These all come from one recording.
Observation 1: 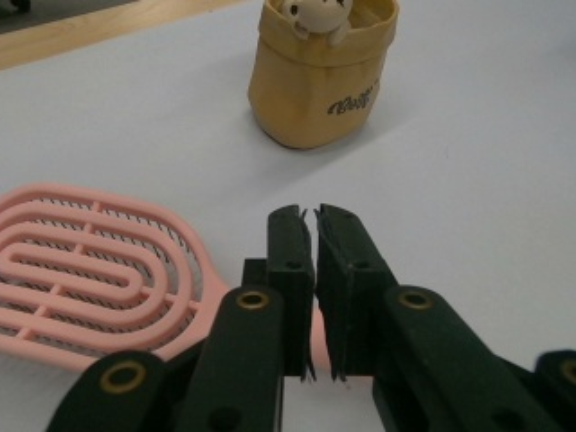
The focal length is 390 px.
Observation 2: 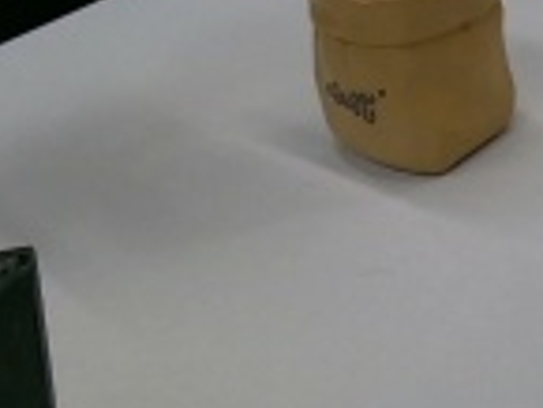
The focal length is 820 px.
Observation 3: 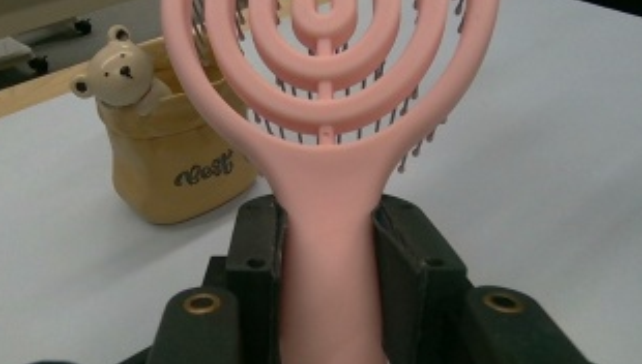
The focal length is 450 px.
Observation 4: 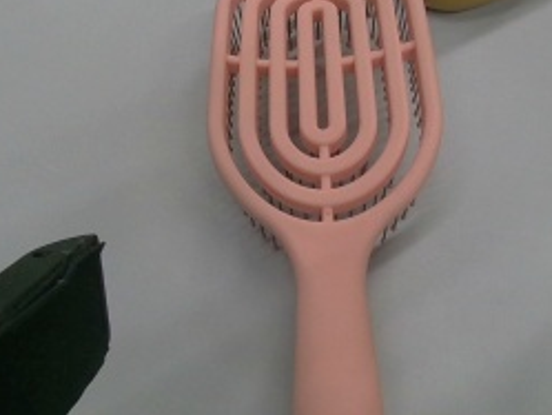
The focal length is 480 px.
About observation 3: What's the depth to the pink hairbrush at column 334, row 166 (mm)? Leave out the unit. 87
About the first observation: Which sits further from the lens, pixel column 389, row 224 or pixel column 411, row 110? pixel column 411, row 110
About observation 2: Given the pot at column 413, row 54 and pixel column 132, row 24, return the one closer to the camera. pot at column 413, row 54
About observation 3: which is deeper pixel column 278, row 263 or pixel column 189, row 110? pixel column 189, row 110
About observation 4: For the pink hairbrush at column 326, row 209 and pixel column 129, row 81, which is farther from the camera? pixel column 129, row 81
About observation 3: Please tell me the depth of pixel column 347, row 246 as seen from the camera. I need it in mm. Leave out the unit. 85
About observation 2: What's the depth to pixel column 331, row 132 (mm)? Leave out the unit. 378
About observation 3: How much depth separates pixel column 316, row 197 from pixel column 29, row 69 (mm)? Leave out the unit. 1604
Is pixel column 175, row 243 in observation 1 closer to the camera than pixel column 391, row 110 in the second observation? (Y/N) Y.
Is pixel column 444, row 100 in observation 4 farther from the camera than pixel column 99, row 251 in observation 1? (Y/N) Y.
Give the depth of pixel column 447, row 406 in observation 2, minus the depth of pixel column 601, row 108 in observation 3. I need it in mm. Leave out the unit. -101
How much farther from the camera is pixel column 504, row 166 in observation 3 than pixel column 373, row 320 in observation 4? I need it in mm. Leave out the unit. 125
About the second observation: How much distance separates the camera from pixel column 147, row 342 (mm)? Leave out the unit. 287
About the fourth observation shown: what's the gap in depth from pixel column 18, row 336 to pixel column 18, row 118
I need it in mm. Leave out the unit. 128
